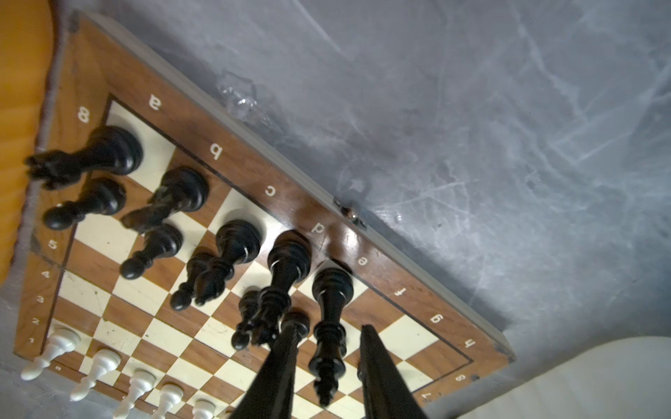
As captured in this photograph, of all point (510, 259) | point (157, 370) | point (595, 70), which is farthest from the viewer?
point (157, 370)

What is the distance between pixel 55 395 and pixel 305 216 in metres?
0.342

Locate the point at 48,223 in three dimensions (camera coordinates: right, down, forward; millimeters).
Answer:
(-100, 7, 84)

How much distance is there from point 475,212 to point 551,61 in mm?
59

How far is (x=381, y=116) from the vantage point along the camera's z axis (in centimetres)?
9.6

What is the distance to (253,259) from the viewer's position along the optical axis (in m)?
0.107

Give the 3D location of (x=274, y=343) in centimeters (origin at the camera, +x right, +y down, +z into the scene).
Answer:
(-1.8, 4.5, 8.1)

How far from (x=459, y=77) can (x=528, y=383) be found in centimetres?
18.5

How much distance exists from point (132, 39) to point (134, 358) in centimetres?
18.2

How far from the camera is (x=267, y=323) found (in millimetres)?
77

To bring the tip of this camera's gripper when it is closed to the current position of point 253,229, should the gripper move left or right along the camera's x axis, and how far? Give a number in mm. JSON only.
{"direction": "left", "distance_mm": 31}

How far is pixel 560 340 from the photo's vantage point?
14.0cm

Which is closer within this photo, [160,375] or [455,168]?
[455,168]

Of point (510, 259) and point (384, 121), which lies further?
point (510, 259)

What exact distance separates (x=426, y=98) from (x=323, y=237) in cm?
6.8

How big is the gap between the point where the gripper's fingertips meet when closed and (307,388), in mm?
92

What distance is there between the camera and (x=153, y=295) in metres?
0.131

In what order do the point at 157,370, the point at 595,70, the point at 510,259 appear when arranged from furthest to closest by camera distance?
the point at 157,370 > the point at 510,259 > the point at 595,70

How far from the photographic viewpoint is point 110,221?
0.366 ft

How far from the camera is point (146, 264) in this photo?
9.7 centimetres

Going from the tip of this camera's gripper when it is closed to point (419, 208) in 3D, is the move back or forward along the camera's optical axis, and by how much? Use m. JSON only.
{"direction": "forward", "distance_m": 0.017}

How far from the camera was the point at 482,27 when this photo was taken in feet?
0.265

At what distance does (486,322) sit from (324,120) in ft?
0.458

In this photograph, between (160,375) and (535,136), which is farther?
(160,375)

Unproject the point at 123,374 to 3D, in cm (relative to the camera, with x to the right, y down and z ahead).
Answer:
(-14.9, 11.7, 17.1)

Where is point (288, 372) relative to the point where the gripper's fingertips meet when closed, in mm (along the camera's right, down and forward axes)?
(-12, 2, -17)

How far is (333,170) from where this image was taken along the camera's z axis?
0.107 m
